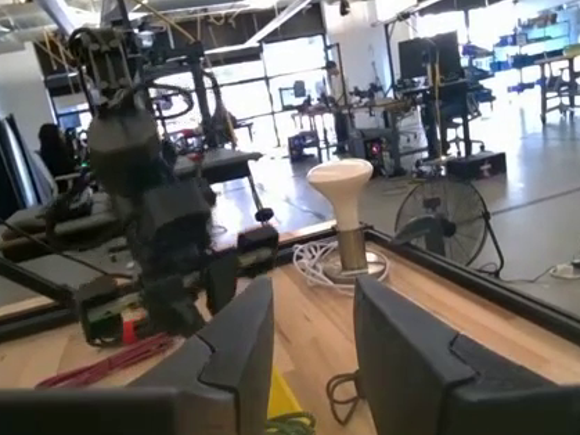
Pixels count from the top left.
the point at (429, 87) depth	4410 mm
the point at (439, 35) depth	4279 mm
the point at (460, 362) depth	66 mm
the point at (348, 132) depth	5403 mm
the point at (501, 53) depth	5100 mm
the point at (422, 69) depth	4444 mm
